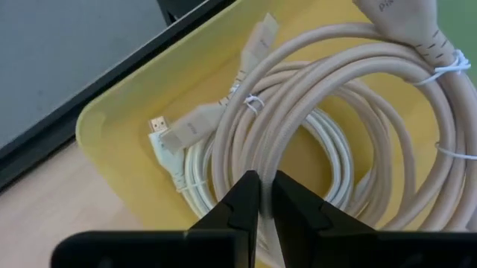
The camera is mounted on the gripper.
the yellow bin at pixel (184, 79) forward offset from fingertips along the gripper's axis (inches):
3.0
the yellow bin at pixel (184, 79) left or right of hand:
left
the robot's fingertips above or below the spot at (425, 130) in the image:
below
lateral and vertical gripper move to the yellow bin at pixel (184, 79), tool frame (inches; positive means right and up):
(-1.9, 1.4)
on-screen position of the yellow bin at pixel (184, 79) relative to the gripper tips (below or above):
above
